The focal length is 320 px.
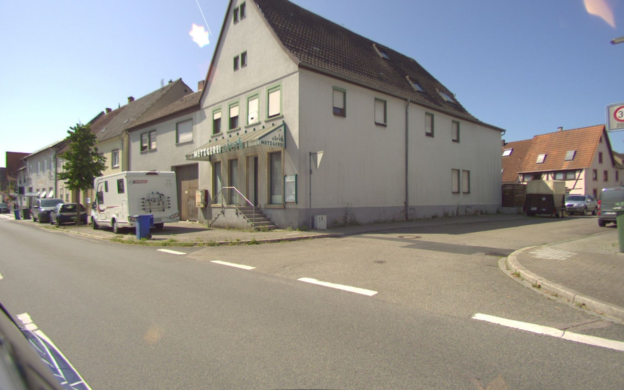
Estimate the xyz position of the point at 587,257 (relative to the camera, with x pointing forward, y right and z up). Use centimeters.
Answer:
(681, 590, -129)

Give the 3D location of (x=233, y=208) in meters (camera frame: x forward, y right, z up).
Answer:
(14.80, -3.35, -0.66)

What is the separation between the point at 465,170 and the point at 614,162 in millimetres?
32506

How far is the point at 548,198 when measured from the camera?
22.8 m

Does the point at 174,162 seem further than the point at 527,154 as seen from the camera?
No

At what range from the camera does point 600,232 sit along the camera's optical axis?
41.6 ft

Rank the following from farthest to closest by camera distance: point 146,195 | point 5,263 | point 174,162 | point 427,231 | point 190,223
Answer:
1. point 174,162
2. point 190,223
3. point 146,195
4. point 427,231
5. point 5,263

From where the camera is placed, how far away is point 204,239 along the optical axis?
1190 cm

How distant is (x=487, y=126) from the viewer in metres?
24.7

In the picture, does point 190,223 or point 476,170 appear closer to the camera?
point 190,223

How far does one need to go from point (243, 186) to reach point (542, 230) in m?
13.5

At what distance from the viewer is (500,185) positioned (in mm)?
26033

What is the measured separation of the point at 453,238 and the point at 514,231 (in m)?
4.37

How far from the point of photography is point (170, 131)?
72.9ft

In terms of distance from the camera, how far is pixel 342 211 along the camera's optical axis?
15182mm

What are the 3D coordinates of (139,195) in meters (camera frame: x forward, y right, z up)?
(14.62, -7.58, -0.08)

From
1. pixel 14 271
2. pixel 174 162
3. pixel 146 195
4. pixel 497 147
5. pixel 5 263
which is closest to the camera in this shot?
pixel 14 271

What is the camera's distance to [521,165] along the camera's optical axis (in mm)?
44398

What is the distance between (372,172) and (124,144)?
2172 cm

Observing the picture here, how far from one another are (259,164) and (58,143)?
39457mm

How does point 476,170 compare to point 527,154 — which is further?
point 527,154

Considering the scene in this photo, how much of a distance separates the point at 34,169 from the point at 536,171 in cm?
7144

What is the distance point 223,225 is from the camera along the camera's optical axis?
15435mm
